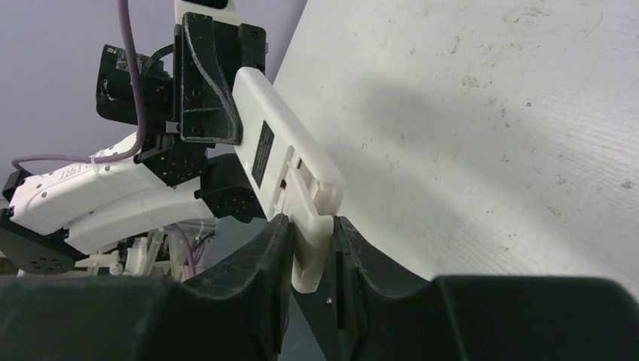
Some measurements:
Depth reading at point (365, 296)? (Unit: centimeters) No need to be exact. 6 cm
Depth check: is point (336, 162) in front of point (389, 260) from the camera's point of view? No
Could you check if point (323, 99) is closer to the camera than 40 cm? No
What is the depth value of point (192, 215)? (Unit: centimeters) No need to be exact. 46 cm
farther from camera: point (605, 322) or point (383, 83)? Point (383, 83)
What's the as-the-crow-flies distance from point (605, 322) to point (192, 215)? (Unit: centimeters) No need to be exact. 48 cm
